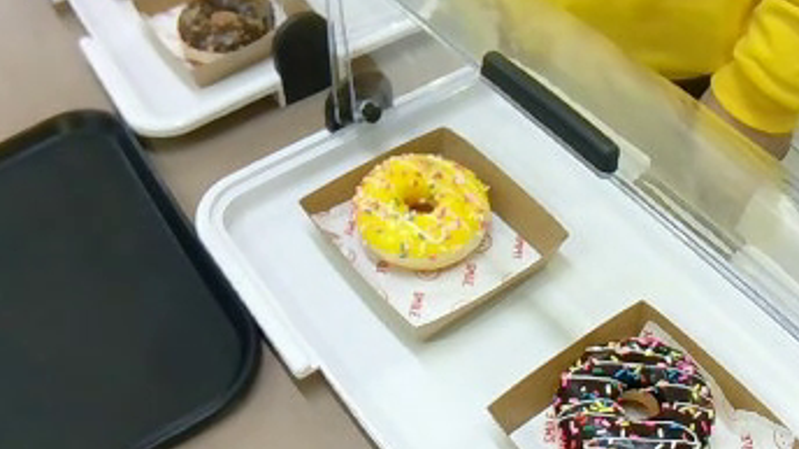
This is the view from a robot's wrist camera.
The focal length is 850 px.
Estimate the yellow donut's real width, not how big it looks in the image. 93 millimeters
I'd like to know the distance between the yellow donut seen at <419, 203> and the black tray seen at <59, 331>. 282 millimeters
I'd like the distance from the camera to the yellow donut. 601 millimeters
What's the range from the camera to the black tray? 571 millimeters
